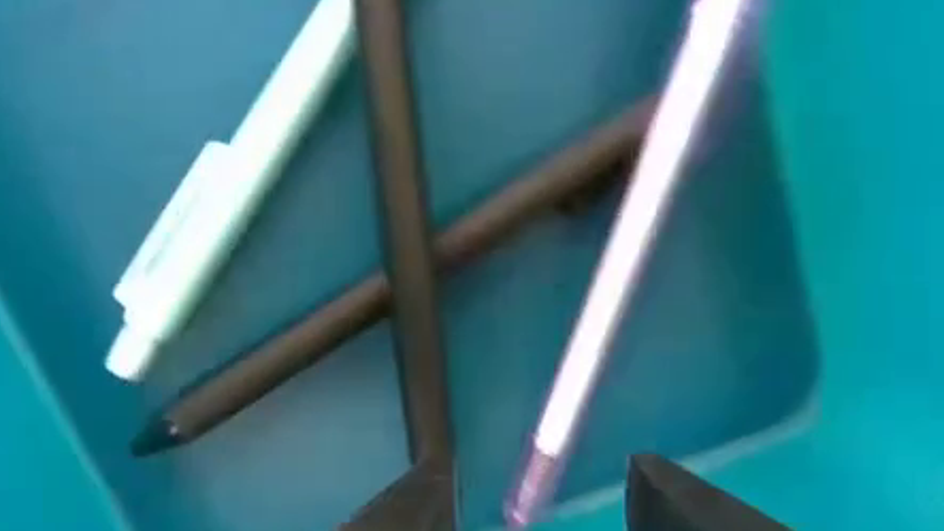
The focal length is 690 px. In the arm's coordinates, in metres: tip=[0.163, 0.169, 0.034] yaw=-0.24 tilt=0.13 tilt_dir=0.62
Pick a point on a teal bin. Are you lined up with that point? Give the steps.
Teal bin: pixel (866, 363)
Where the gripper would land: (516, 397)
Offset right in the picture ≈ 0.075 m
Offset up in the picture ≈ 0.009 m
Picture right, in the arm's axes = (cos(yaw), sin(yaw)) = (cos(-0.24), sin(-0.24)) = (0.971, -0.238)
Picture up, in the arm's axes = (-sin(yaw), cos(yaw)) = (0.238, 0.971)
Move = offset right · picture right + offset up · picture up = 0.075 · (0.971, -0.238) + 0.009 · (0.238, 0.971) = (0.075, -0.009) m
Goal = tip + move = (0.163, 0.169) + (0.075, -0.009) = (0.238, 0.160) m
Length of the move = √(0.075² + (-0.009)²) = 0.076 m
Lined up (within 0.02 m)? 0.076 ≥ 0.02, so no
